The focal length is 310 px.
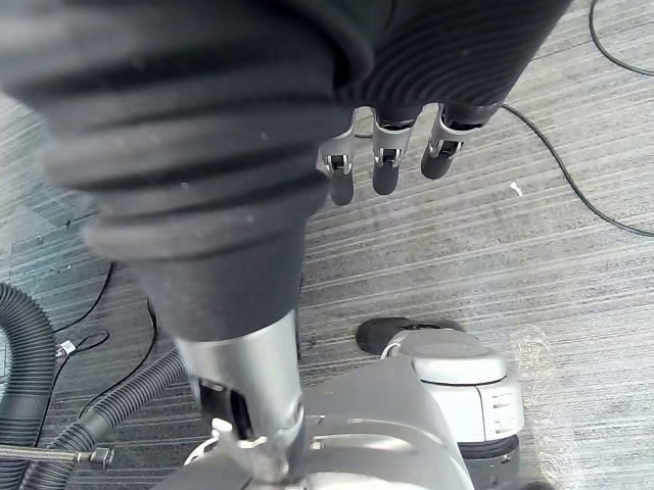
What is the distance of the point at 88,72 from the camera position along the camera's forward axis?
0.035 meters

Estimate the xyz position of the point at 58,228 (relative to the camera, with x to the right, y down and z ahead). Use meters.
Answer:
(-0.795, -0.091, 0.939)

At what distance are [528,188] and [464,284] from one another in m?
0.218

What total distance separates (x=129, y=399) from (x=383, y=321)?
0.464 meters

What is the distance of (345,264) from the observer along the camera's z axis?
666mm

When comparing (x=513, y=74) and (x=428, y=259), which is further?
(x=428, y=259)

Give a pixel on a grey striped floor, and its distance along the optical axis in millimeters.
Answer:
(531,226), 574 millimeters

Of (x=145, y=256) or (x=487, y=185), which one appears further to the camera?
(x=487, y=185)

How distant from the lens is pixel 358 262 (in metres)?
0.659

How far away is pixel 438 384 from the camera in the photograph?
0.757 ft

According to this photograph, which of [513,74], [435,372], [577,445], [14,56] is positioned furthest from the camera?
[577,445]

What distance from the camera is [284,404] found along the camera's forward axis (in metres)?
0.064

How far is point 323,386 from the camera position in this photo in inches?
6.70

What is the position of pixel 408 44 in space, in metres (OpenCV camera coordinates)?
(0.017, -0.042, 0.060)

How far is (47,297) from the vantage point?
91.5 cm

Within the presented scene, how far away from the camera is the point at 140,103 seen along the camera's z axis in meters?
0.037

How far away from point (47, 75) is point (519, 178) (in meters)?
0.709

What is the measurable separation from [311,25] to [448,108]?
7.5cm
